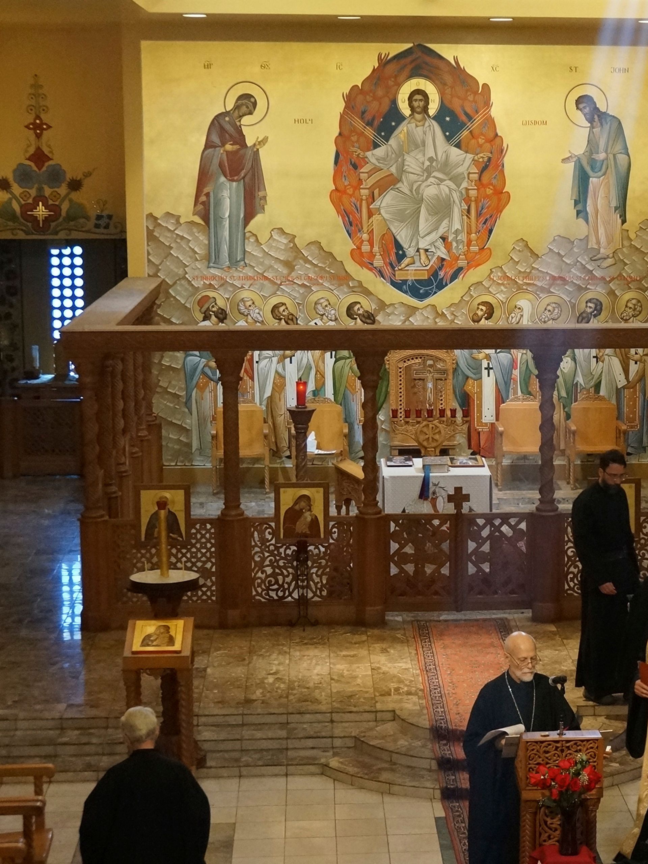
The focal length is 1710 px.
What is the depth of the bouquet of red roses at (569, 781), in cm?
825.8
